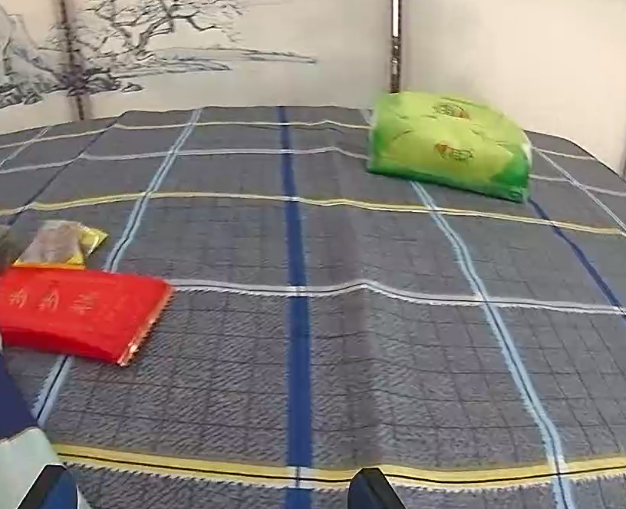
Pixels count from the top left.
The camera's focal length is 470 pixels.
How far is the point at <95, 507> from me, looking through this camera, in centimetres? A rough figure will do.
About 13 cm.
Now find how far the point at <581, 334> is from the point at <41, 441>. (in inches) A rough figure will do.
Looks like 10 in.
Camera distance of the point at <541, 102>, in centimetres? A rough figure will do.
I'd estimate 72 cm.
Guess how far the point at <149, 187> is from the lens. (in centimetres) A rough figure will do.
That's 36 cm.
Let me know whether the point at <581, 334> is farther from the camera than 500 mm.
No
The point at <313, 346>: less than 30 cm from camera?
Yes
